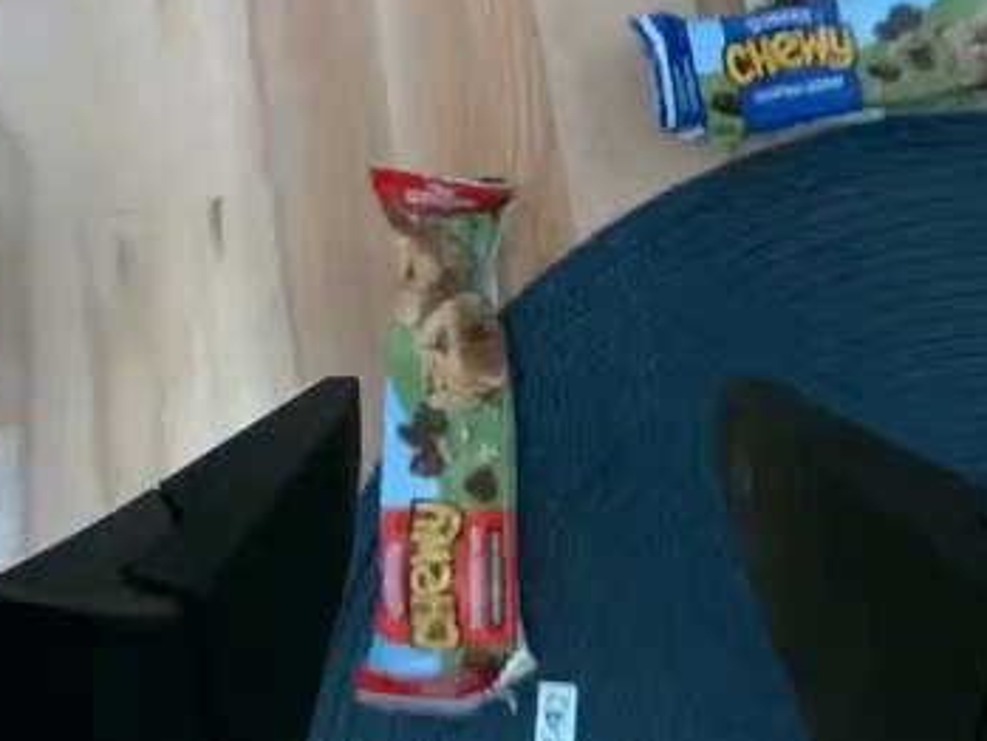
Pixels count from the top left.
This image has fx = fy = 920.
Going by the hand-eye camera, the hand must shift toward the red-and-green wrapped granola bar at pixel (453, 436) down.
The along-axis distance from the fingertips to the red-and-green wrapped granola bar at pixel (453, 436) works out to 9 cm.
